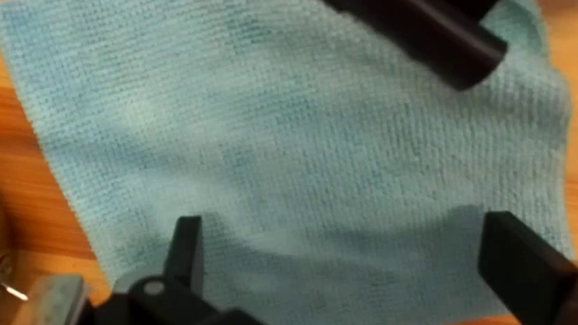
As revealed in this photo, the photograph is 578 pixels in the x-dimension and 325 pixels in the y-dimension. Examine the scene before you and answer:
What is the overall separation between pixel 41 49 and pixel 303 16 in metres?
0.079

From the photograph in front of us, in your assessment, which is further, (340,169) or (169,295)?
(340,169)

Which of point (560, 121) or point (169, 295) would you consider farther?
point (560, 121)

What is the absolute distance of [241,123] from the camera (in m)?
0.160

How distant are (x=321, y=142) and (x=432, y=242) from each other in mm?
50

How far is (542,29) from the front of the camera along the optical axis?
0.149 m

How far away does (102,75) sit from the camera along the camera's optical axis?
0.514ft

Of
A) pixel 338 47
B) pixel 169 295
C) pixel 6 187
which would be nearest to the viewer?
pixel 169 295

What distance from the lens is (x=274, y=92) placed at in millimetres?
157

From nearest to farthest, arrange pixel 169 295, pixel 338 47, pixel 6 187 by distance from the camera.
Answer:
pixel 169 295 < pixel 338 47 < pixel 6 187

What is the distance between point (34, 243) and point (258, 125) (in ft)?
0.329

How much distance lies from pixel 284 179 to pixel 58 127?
0.073 meters

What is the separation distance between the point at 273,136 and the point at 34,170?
89 millimetres

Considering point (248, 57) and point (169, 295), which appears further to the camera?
point (248, 57)

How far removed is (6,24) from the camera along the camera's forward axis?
150 mm

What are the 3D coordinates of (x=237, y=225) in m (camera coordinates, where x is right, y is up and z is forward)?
(-0.018, -0.021, 0.172)

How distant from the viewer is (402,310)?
0.180 meters

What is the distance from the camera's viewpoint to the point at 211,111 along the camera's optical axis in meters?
0.160

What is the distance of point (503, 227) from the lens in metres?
0.150

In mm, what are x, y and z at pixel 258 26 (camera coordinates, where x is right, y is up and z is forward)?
(-9, 39, 149)

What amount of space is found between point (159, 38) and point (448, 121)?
9.0 cm

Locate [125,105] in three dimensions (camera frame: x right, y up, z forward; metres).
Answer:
(-0.051, 0.018, 0.158)

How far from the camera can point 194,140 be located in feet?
0.530
